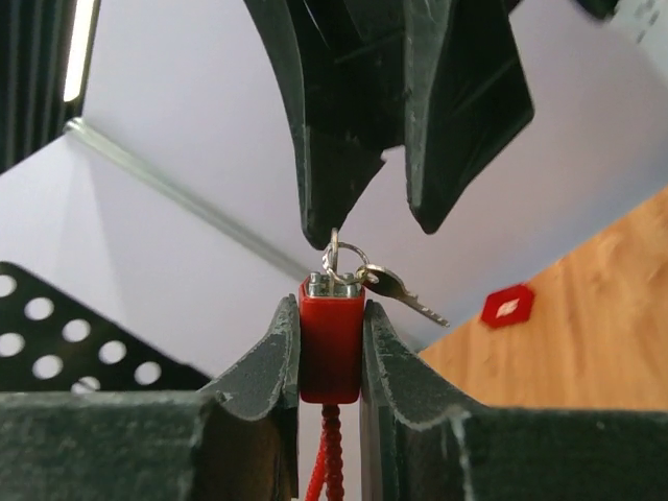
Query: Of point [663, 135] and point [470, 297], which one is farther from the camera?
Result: point [470, 297]
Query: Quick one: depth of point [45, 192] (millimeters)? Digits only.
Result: 883
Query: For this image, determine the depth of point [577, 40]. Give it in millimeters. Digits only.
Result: 635
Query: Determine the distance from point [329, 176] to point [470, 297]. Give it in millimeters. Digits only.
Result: 874
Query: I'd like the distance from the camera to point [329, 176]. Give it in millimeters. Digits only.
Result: 184
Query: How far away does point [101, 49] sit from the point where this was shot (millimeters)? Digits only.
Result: 863
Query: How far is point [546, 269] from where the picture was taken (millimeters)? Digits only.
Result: 817
